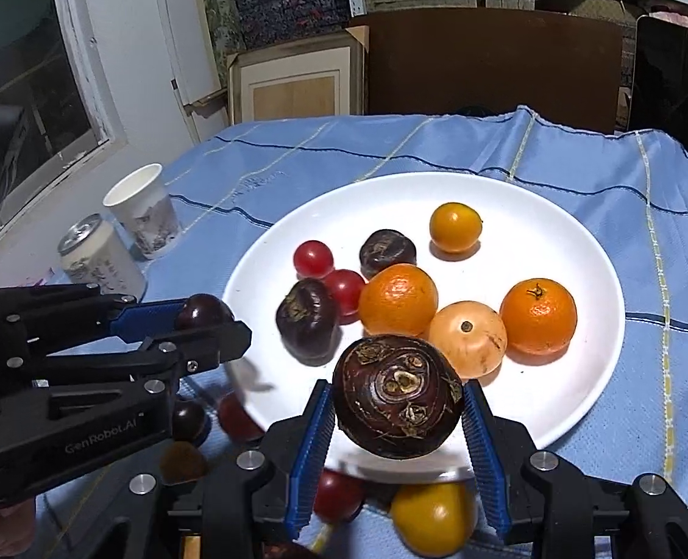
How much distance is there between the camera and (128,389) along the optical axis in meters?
0.10

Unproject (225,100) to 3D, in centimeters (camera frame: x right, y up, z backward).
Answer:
(-55.1, 79.5, -149.0)

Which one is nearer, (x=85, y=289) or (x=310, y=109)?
(x=85, y=289)

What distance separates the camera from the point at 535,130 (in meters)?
0.41

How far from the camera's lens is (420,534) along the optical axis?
0.408 feet

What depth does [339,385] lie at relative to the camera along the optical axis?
4.46 inches

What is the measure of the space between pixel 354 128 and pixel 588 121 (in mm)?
852

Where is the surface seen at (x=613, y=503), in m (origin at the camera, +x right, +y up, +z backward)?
(0.057, -0.049, -0.055)

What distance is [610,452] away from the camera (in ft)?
0.47

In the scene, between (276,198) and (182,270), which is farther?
(276,198)

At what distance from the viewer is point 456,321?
0.19 metres

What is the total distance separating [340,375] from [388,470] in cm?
5.7

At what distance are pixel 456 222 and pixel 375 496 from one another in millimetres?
184

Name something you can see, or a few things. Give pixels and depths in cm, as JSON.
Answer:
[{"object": "larger dark brown fruit", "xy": [397, 407], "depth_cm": 10.3}]

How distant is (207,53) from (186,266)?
4.678 feet

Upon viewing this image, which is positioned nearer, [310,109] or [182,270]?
[182,270]

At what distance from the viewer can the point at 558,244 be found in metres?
0.24

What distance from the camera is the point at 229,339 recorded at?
16.5 centimetres
